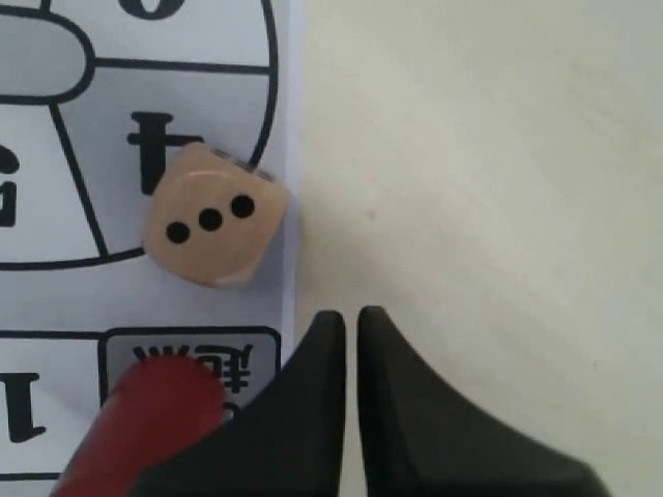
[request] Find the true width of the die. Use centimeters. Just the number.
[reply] 2.9
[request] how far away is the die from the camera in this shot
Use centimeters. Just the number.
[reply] 12.2
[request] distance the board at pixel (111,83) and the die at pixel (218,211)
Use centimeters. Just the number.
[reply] 5.2
